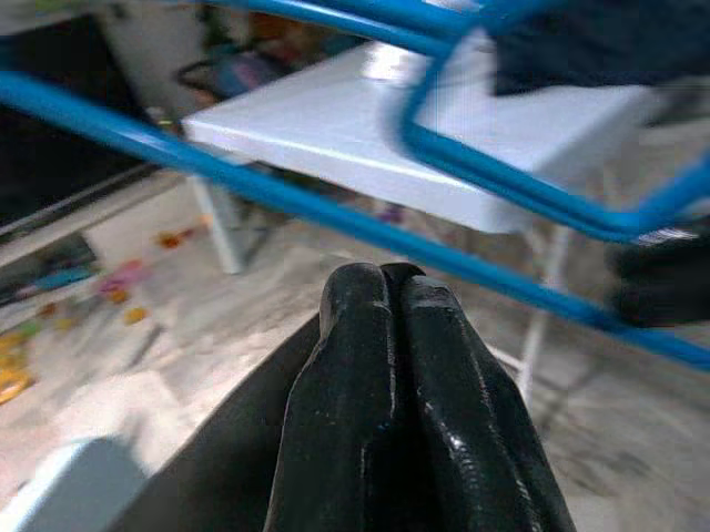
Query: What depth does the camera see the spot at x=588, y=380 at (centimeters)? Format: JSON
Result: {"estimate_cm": 97}
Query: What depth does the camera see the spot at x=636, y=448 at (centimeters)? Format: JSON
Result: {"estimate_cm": 84}
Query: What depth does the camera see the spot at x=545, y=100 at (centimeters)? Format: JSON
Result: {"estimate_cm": 44}
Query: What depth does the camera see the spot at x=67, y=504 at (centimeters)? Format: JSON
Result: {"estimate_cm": 33}
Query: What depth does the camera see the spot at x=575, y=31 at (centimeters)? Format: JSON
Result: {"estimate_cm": 43}
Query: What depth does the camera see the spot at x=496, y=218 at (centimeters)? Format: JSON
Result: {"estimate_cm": 38}
